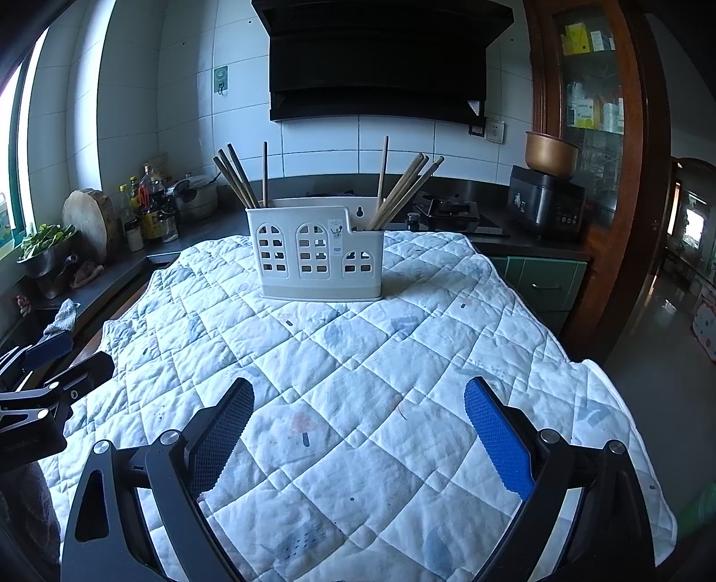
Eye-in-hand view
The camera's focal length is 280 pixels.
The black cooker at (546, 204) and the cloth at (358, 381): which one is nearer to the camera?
cloth
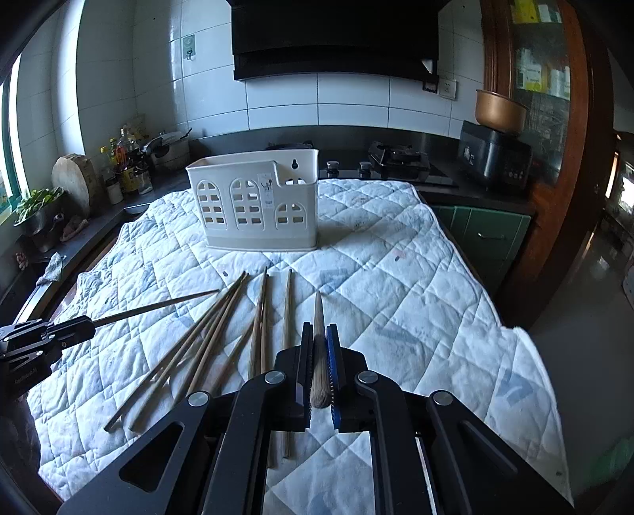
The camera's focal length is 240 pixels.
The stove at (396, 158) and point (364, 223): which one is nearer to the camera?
point (364, 223)
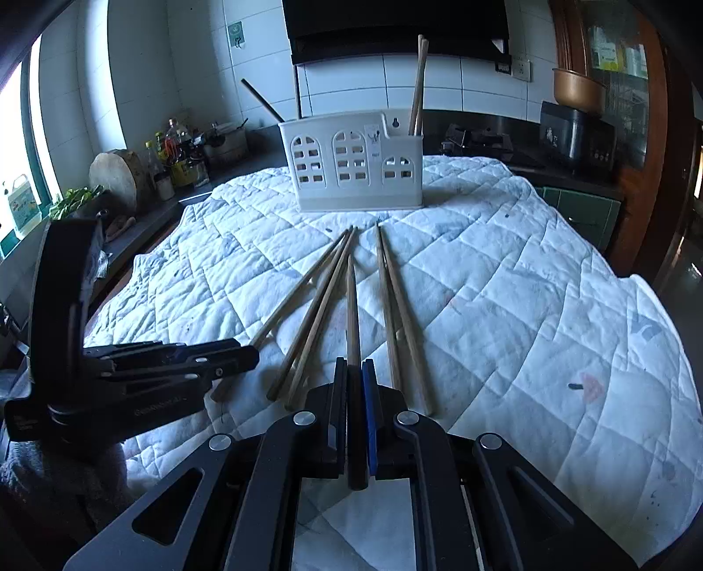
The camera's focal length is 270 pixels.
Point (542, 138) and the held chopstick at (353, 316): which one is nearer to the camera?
held chopstick at (353, 316)
